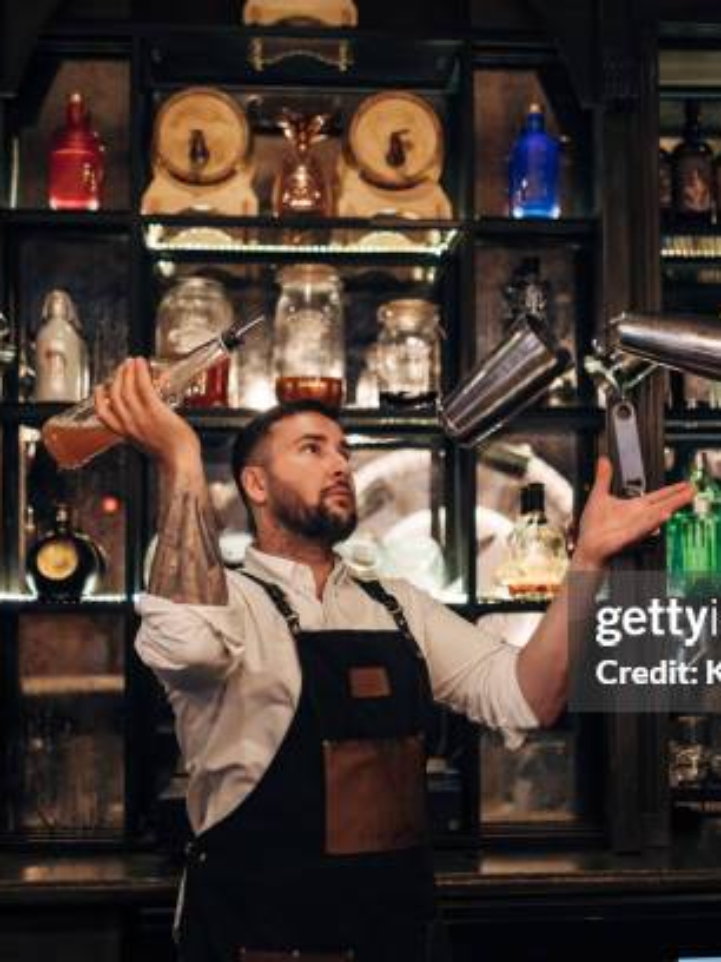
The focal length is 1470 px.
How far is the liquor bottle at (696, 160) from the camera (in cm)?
337.5
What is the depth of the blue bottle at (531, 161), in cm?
327.5
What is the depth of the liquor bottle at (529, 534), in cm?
322.5
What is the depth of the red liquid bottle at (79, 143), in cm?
322.5
